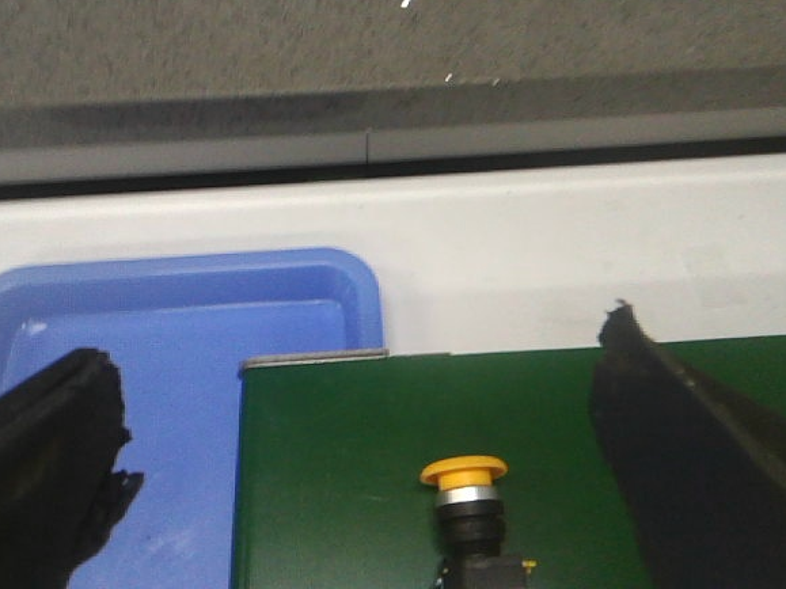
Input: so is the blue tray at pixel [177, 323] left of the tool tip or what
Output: yep
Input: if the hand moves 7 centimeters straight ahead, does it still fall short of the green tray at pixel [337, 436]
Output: yep
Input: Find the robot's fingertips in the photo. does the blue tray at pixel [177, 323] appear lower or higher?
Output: In the photo, the blue tray at pixel [177, 323] appears higher than the robot's fingertips.
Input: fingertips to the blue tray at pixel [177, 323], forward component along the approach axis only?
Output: The blue tray at pixel [177, 323] is 296 millimeters ahead.
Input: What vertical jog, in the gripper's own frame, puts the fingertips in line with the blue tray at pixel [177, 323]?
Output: In the gripper's frame, the vertical correction needed to align with the blue tray at pixel [177, 323] is 136 millimeters down.
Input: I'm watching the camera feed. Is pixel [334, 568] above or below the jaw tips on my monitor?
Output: In the picture, pixel [334, 568] is below the jaw tips.
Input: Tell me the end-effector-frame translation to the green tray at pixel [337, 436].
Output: In the end effector's own frame, reaching the green tray at pixel [337, 436] takes a move of 7 millimeters to the left, 134 millimeters down and 175 millimeters forward.
